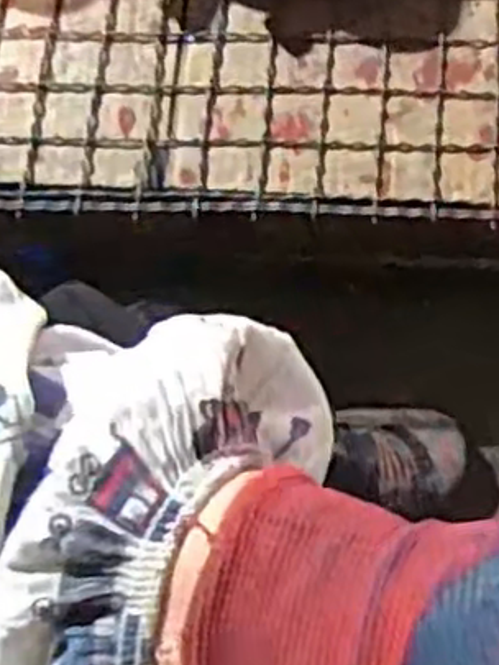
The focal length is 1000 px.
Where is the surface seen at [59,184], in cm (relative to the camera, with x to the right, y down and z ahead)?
(-11.4, -9.0, 61.4)

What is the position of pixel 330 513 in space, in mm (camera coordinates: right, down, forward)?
(19, 41, 238)

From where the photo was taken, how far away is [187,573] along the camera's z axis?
24.1 cm

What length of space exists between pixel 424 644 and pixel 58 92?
49.1 centimetres

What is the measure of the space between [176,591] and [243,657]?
22 millimetres

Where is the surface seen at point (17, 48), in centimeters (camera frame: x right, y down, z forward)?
(-14.5, -17.8, 62.7)

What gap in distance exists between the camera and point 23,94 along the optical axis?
621 mm

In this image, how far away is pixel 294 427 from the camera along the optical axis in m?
0.284

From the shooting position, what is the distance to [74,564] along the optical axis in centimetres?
24.4

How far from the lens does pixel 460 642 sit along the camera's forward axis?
0.198 metres

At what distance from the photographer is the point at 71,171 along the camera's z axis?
0.613 m

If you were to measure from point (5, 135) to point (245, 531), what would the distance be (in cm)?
44.4

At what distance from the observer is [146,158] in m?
0.610

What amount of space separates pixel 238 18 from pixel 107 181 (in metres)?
0.130

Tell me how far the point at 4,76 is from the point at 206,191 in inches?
5.87

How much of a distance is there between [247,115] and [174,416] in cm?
38.6

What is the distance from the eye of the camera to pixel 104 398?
25.0 centimetres

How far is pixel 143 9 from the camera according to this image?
622 mm
